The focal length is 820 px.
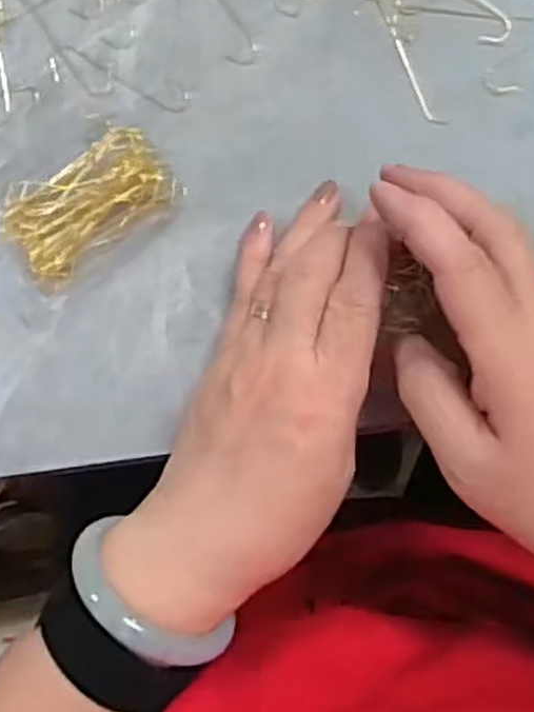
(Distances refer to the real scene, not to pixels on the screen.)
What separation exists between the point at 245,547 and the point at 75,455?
9.8cm

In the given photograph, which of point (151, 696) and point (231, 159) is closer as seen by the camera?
point (151, 696)

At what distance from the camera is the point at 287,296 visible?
30.3 cm

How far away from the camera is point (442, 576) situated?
40.0cm

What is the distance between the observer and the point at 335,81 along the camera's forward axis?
0.34 m

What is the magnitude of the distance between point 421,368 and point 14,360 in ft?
0.59

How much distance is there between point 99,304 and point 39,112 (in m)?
0.09

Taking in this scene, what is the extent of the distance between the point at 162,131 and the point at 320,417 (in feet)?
0.48

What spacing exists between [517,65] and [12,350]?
245 millimetres

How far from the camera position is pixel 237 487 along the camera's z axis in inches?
11.80

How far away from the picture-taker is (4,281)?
0.36 metres

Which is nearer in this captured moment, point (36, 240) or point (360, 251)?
point (360, 251)

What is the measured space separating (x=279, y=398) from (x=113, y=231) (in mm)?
108

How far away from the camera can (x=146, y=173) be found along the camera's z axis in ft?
1.09

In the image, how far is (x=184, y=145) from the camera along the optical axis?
1.147ft

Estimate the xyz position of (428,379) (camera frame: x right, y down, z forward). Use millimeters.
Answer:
(56, 8, 285)

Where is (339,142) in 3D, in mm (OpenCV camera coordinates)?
(30, -89, 340)

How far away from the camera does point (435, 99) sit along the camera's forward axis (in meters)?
0.34

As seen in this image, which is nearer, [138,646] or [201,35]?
[138,646]

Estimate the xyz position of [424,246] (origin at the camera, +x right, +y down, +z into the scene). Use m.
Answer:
(0.053, -0.037, 0.274)

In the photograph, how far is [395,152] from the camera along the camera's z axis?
33.6 centimetres
